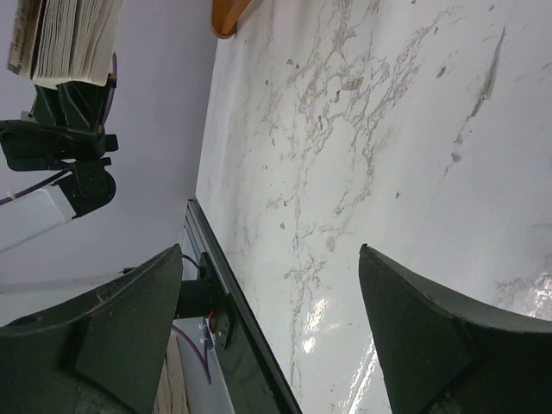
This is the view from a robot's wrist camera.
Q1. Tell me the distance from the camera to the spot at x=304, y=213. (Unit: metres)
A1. 0.337 m

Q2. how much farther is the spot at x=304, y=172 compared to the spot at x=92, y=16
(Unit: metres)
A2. 0.099 m

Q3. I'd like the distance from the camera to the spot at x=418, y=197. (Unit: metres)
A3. 0.213 m

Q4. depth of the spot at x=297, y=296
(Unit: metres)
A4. 0.345 m

